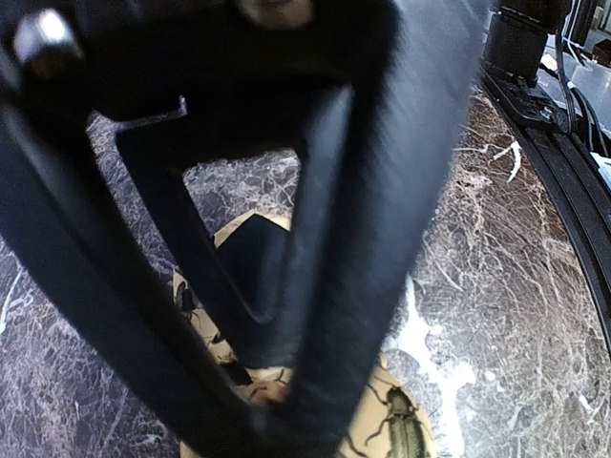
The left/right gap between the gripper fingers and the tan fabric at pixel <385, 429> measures 1.8 centimetres to the right.
